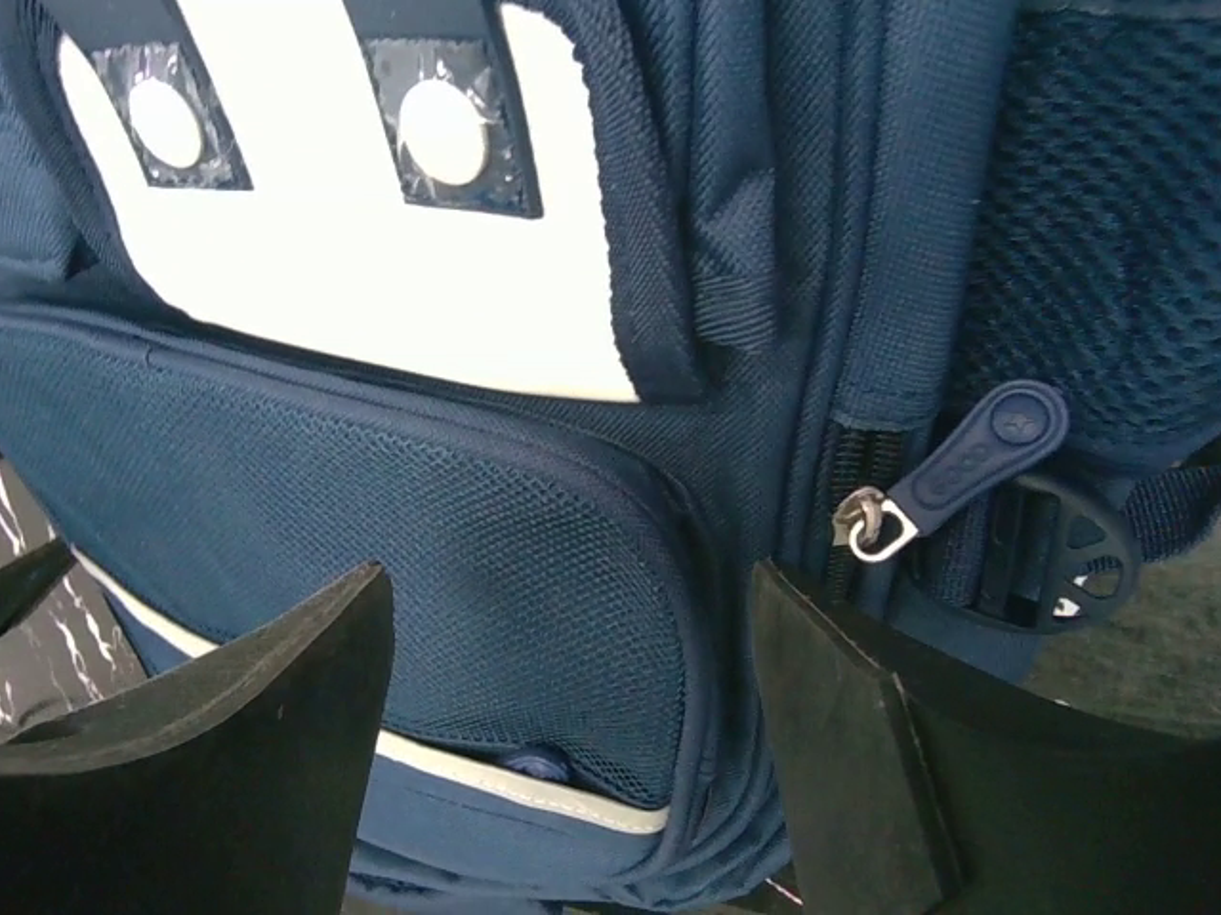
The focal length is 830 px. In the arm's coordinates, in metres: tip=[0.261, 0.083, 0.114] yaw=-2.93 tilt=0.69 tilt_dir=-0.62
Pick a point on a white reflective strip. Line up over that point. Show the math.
White reflective strip: pixel (540, 795)
Going straight down, the gripper lands at: (557, 551)
Error right in the image ≈ -0.013 m
Error up in the image ≈ -0.076 m
Image right, in the arm's axes = (cos(yaw), sin(yaw)) = (cos(-2.93), sin(-2.93)) = (-0.978, -0.210)
Image up, in the arm's axes = (-sin(yaw), cos(yaw)) = (0.210, -0.978)
Move = error right × image right + error up × image up = -0.013 × (-0.978, -0.210) + (-0.076) × (0.210, -0.978) = (-0.003, 0.077) m
Target = tip + move = (0.261, 0.083) + (-0.003, 0.077) = (0.258, 0.160) m
Length of the move = √((-0.003)² + 0.077²) = 0.077 m
Lined up to begin with (within 0.02 m)? 0.077 ≥ 0.02, so no
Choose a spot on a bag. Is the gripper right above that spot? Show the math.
Bag: pixel (563, 304)
Going straight down, the gripper lands at: (557, 551)
Error right in the image ≈ 0.009 m
Error up in the image ≈ 0.049 m
Image right, in the arm's axes = (cos(yaw), sin(yaw)) = (cos(-2.93), sin(-2.93)) = (-0.978, -0.210)
Image up, in the arm's axes = (-sin(yaw), cos(yaw)) = (0.210, -0.978)
Move = error right × image right + error up × image up = 0.009 × (-0.978, -0.210) + 0.049 × (0.210, -0.978) = (0.001, -0.050) m
Target = tip + move = (0.261, 0.083) + (0.001, -0.050) = (0.262, 0.033) m
Length of the move = √(0.001² + (-0.050)²) = 0.050 m
Lined up (within 0.02 m)? 0.050 ≥ 0.02, so no
